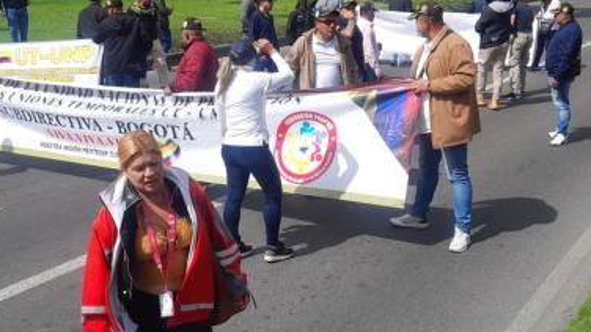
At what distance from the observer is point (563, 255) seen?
20.2 ft

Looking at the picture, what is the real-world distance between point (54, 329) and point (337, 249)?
2440 mm

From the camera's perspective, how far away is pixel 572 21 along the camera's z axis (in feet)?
33.1

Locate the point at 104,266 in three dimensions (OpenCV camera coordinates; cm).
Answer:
(-81, 43, 318)

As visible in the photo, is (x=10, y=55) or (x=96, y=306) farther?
(x=10, y=55)

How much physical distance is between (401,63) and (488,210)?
34.2ft

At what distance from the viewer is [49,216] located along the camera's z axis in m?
7.50

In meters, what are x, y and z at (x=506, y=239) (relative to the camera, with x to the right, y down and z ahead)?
(1.84, 0.64, 6.54)

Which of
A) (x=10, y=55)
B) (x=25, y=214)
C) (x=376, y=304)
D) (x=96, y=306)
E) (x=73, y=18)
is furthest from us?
(x=73, y=18)

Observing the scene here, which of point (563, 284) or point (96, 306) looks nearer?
point (96, 306)

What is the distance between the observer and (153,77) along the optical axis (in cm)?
1560

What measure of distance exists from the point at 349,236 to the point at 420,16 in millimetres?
2006

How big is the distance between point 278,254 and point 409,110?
5.38ft

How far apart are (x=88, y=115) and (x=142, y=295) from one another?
5.21m

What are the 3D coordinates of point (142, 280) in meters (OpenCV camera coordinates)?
(-0.66, 0.50, 3.26)

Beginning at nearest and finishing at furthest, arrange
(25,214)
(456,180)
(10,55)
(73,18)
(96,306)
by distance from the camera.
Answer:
(96,306) → (456,180) → (25,214) → (10,55) → (73,18)

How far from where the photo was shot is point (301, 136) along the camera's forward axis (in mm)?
6816

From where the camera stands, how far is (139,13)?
9953mm

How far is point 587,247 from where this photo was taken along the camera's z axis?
6.30m

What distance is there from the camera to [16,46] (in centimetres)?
1058

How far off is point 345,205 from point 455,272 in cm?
201

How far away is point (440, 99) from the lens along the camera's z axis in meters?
6.13
